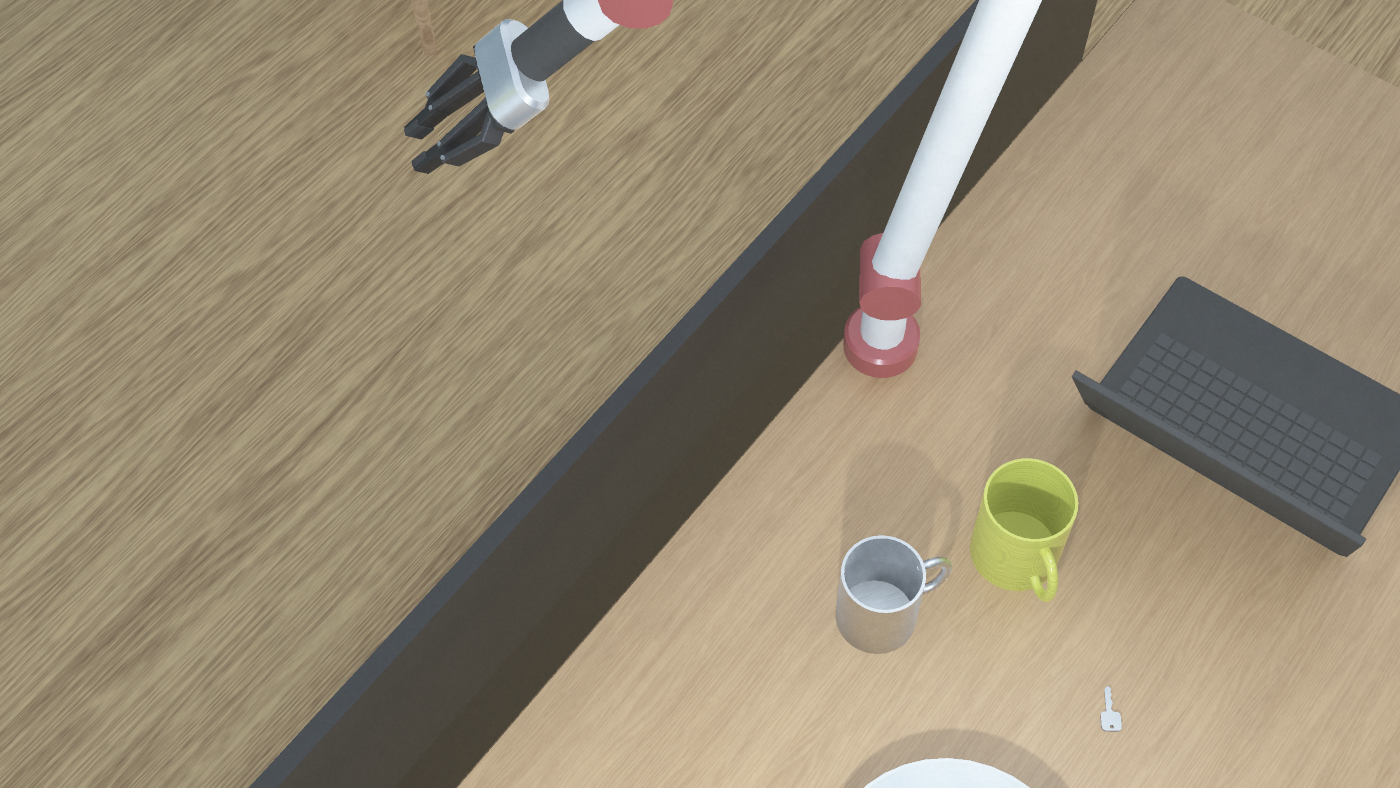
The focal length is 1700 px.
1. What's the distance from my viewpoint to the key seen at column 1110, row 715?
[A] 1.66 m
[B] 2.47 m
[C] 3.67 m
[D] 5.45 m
[A] 1.66 m
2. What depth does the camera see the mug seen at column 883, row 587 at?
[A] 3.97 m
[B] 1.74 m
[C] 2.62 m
[B] 1.74 m
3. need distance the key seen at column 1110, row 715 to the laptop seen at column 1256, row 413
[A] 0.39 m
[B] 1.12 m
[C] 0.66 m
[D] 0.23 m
[A] 0.39 m
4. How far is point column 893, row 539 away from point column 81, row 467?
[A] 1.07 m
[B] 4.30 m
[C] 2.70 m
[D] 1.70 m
[D] 1.70 m
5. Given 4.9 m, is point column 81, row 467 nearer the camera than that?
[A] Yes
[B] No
[A] Yes
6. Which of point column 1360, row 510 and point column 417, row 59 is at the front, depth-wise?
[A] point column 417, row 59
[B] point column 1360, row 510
[B] point column 1360, row 510
